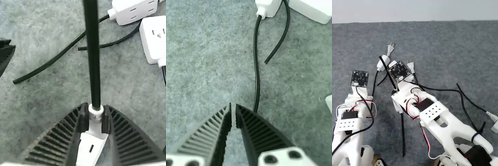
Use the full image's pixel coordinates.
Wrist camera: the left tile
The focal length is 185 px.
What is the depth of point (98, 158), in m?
0.184
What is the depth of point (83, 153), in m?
0.169
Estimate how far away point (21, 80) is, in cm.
21.1
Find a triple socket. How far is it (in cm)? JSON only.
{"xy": [133, 9], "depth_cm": 20.4}
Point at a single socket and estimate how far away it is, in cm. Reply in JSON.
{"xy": [158, 37], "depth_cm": 20.3}
